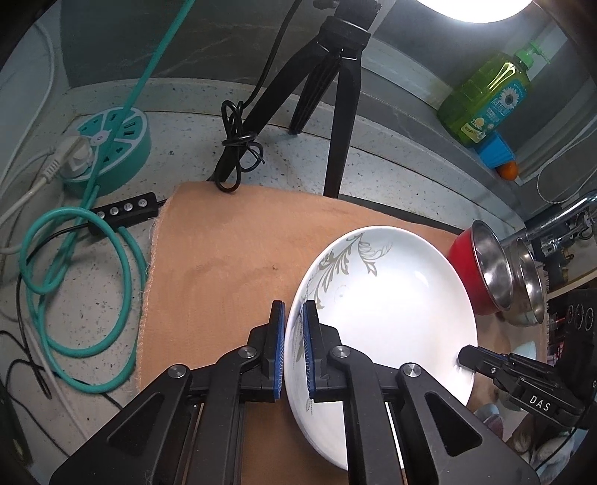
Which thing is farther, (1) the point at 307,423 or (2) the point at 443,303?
(2) the point at 443,303

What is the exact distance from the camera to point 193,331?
0.123 m

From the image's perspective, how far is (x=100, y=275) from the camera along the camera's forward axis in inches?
5.55

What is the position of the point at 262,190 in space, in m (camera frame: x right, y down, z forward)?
(-0.026, -0.046, 0.181)

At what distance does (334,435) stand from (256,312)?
9.5cm

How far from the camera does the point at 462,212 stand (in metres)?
0.360

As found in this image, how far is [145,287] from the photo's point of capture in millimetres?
116

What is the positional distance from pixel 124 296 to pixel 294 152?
0.768 ft

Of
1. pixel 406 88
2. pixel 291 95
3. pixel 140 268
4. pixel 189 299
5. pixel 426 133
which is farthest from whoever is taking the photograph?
pixel 406 88

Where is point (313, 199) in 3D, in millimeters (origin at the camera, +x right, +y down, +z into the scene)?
(16, -40, 190)

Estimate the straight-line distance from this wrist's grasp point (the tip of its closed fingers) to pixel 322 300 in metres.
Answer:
0.024

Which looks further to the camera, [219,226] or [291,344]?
[219,226]

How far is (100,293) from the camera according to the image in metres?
0.136

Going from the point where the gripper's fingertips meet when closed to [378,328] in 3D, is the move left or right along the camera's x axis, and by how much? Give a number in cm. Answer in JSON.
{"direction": "right", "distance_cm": 6.4}

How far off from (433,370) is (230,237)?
20.0 centimetres

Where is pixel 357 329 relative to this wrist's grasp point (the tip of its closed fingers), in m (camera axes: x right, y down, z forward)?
(0.046, 0.024, 0.023)

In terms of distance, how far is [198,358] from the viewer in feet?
0.387

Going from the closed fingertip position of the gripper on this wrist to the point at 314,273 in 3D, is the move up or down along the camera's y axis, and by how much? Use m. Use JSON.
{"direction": "up", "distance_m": 0.020}

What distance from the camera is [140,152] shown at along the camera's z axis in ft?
0.581

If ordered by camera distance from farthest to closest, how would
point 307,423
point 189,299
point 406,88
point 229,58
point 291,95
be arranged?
point 406,88, point 291,95, point 229,58, point 189,299, point 307,423

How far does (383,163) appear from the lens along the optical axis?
314 millimetres

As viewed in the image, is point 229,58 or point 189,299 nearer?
point 189,299

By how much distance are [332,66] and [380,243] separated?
0.438 ft

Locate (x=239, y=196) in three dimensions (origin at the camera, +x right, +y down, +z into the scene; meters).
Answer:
(-0.043, -0.040, 0.172)

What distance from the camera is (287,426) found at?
0.117 meters

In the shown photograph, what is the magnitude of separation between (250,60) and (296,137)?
0.118 meters

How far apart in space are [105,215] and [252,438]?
202 mm
